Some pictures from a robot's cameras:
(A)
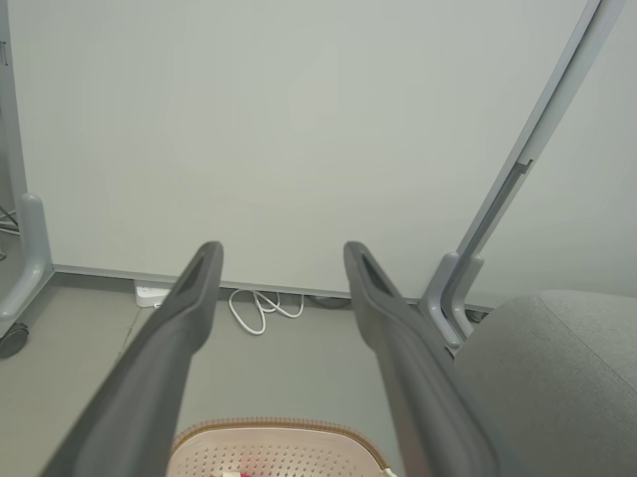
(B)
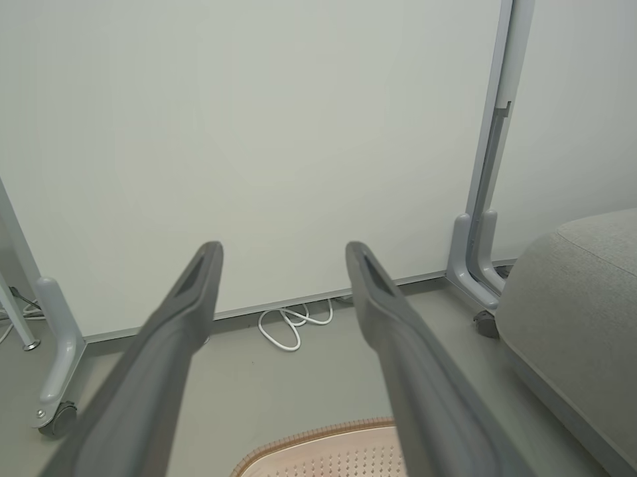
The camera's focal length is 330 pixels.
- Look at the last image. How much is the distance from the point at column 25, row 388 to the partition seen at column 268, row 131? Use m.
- The vector from the point at column 25, row 388 to the partition seen at column 268, row 131 has a length of 0.783 m.
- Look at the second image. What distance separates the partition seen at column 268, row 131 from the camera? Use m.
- The range from the camera to the partition seen at column 268, row 131 is 0.610 m.
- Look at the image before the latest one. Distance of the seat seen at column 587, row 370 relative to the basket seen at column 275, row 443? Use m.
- The 3D distance between the basket seen at column 275, row 443 and the seat seen at column 587, row 370 comes to 0.436 m.
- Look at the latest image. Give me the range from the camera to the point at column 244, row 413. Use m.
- The point at column 244, row 413 has a depth from the camera of 0.624 m.
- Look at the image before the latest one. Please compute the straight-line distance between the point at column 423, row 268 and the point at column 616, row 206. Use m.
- Straight-line distance, the point at column 423, row 268 to the point at column 616, row 206: 0.537 m.
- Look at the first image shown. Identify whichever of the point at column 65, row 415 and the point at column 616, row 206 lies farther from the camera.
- Of the point at column 65, row 415 and the point at column 616, row 206, the one farther from the camera is the point at column 616, row 206.
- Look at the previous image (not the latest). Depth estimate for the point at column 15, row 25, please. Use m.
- Relative to the camera, the point at column 15, row 25 sits at a depth of 0.439 m.
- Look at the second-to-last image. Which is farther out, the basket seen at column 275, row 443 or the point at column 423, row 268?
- Looking at the basket seen at column 275, row 443 and the point at column 423, row 268, the one further back is the point at column 423, row 268.
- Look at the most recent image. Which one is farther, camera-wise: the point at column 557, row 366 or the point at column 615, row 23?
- Of the point at column 557, row 366 and the point at column 615, row 23, the camera is farther from the point at column 615, row 23.
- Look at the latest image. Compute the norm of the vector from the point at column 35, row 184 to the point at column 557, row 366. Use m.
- Between the point at column 35, row 184 and the point at column 557, row 366, the distance is 0.927 m.
